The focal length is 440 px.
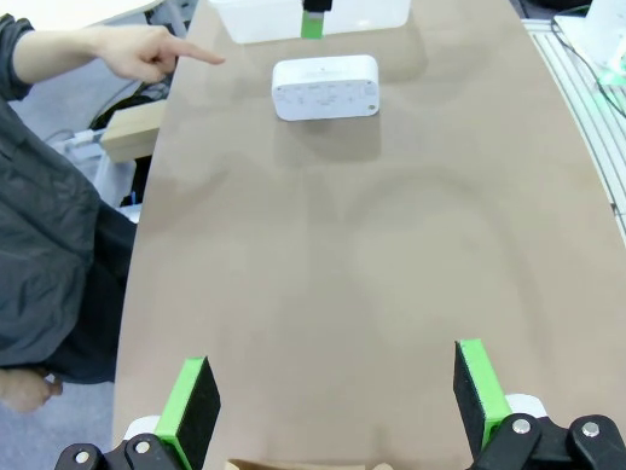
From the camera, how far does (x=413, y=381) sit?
401 millimetres

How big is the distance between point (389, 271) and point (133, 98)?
1.988m

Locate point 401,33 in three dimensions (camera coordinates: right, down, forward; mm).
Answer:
(141, -327, 649)

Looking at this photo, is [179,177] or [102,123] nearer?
[179,177]

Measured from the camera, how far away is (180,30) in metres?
1.193

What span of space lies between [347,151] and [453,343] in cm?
26.9

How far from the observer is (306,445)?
15.18 inches

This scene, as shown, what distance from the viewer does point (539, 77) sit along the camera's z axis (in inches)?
22.48

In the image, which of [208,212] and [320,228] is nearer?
[320,228]

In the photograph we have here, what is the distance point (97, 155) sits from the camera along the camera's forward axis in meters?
1.830

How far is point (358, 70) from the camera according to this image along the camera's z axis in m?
0.516

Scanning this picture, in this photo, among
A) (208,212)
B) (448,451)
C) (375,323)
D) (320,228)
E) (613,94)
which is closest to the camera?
(448,451)

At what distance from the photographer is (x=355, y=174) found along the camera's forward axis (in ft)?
1.728

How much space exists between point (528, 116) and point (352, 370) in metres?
0.411

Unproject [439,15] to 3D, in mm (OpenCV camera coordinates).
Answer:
(213, -377, 664)

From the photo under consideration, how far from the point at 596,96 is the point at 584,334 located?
1.868ft

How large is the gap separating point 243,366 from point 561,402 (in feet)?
1.067

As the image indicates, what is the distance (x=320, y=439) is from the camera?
1.270 ft

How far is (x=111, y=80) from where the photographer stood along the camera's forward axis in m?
2.226

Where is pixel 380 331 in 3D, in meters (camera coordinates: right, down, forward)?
(0.067, 0.097, 0.430)

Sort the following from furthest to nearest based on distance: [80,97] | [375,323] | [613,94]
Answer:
1. [80,97]
2. [613,94]
3. [375,323]

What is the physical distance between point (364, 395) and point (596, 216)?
0.346 metres

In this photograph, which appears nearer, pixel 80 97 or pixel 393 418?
pixel 393 418
